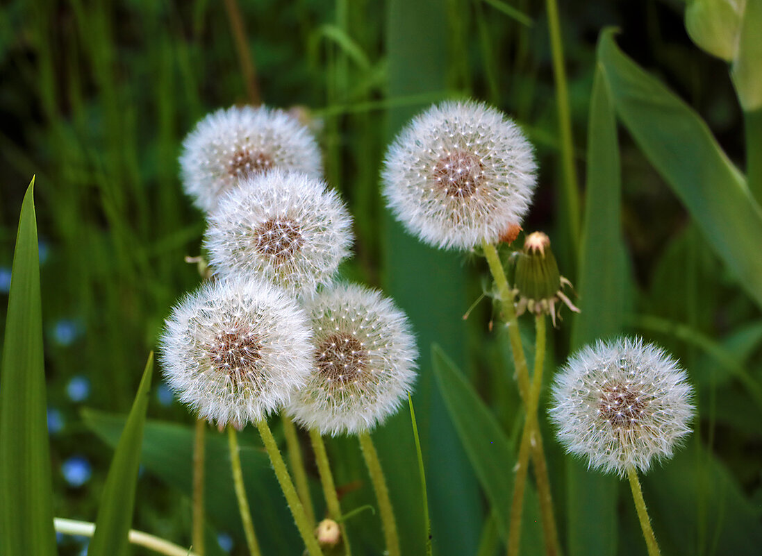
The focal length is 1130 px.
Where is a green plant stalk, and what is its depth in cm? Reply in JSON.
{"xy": [289, 489], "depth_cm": 29.9}
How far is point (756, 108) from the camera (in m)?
0.406
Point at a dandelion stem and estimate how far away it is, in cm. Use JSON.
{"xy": [199, 486], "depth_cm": 37.1}
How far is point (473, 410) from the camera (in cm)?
36.4
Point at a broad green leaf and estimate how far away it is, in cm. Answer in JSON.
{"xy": [487, 452], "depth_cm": 36.8}
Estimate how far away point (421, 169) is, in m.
0.324
